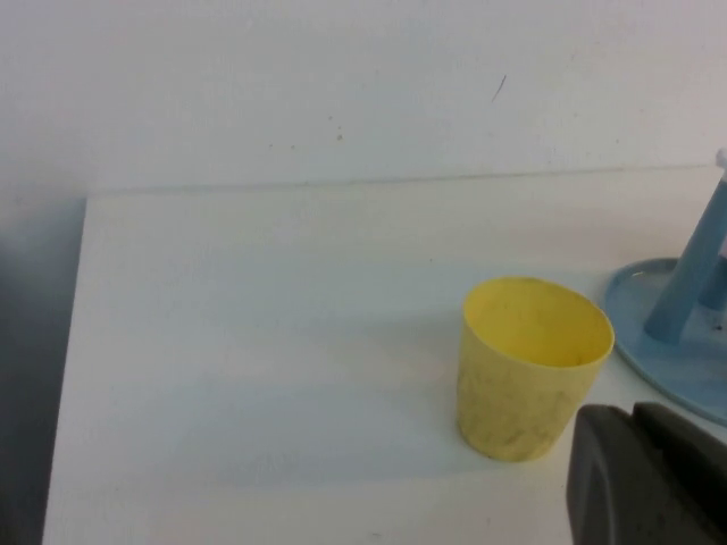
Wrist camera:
> Determine the physical width of the yellow cup. Report lengths in metres.
0.071
> how long the yellow cup is in metres?
0.103
> What is the distance between the camera and the yellow cup in metres?
0.337
